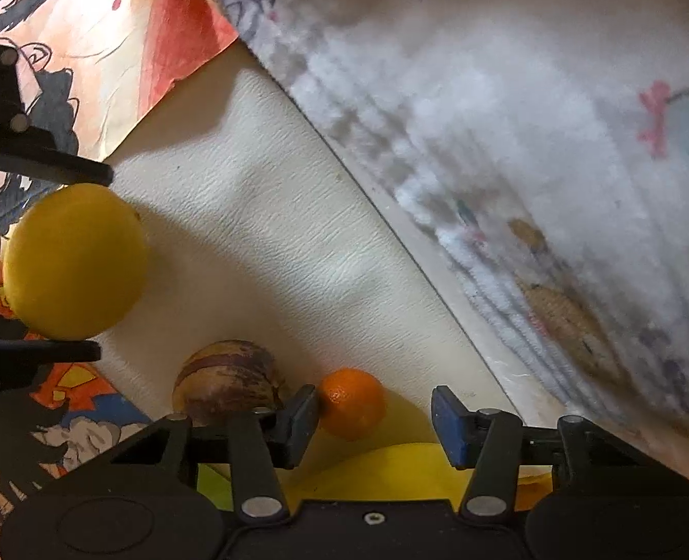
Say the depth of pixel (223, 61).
~11.4 centimeters
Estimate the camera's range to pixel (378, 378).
~14.6 centimeters
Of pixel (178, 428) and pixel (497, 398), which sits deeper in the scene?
Pixel (497, 398)
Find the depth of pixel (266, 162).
~12.4 centimeters
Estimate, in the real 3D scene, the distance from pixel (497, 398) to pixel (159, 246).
~15.4 centimeters
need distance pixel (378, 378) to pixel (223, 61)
~13.2 centimeters
